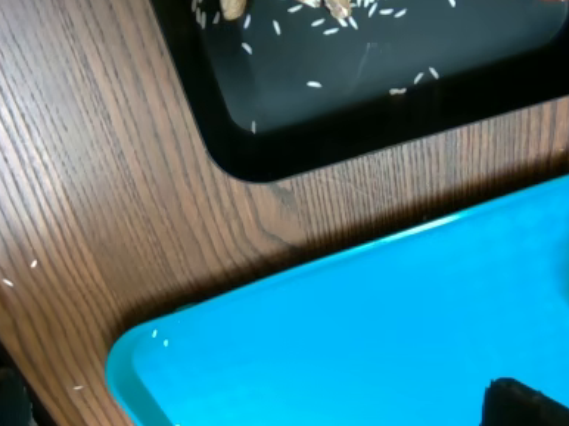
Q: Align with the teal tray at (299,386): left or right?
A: Right.
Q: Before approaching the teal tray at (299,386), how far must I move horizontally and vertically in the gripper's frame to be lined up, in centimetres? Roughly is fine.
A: Right 3 centimetres, down 17 centimetres.
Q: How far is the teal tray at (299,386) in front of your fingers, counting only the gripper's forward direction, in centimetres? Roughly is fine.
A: ~18 centimetres.
